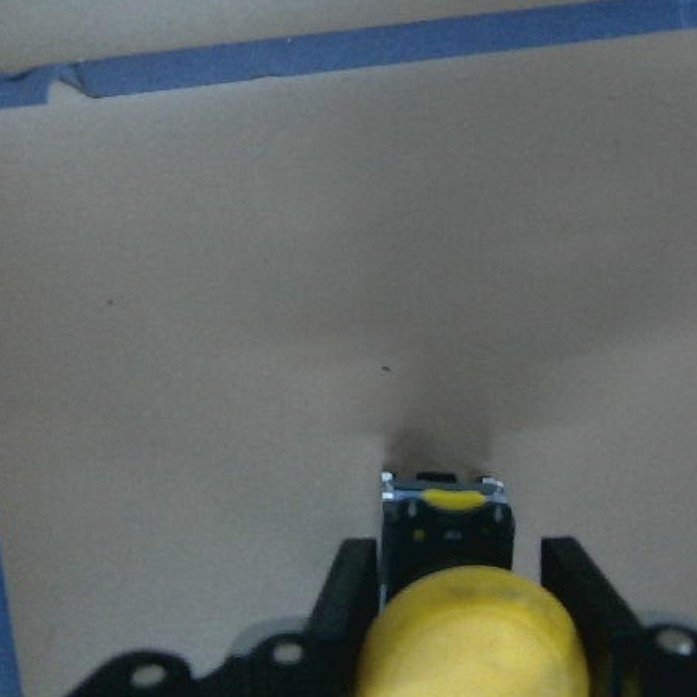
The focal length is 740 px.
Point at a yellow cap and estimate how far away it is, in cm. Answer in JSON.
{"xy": [469, 632], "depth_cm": 11.9}
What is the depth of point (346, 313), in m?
0.19
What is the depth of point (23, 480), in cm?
19.1
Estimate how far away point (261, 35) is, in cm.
19.1
